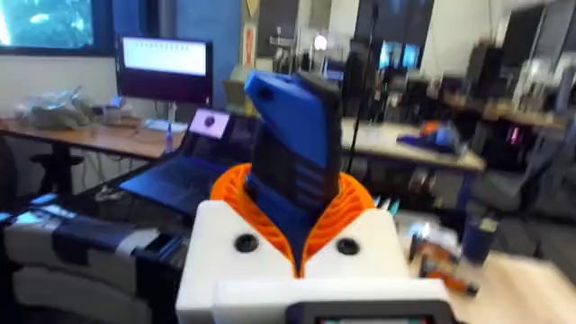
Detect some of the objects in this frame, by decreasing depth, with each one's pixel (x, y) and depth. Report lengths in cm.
- black computer monitor: [524, 26]; 497.1 cm
- black computer monitor: [158, 69]; 196.8 cm
- clear plastic bag: [63, 110]; 167.5 cm
- black office chair: [8, 174]; 150.7 cm
- black laptop: [214, 141]; 117.8 cm

